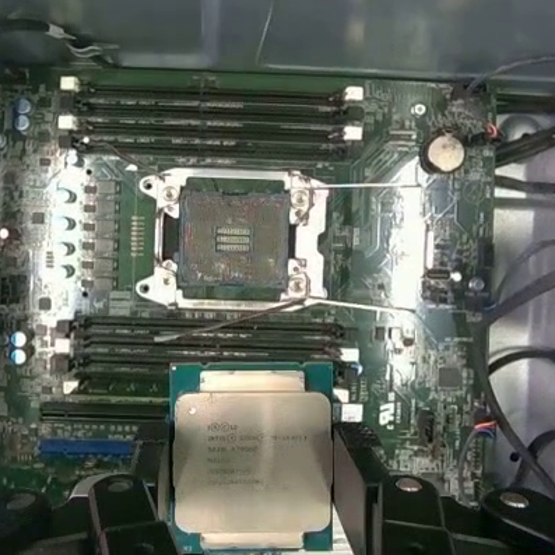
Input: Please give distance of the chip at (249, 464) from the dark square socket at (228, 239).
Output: ~16.3cm.
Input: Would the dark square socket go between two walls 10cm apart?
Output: Yep.
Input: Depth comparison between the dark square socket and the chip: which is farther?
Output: The dark square socket.
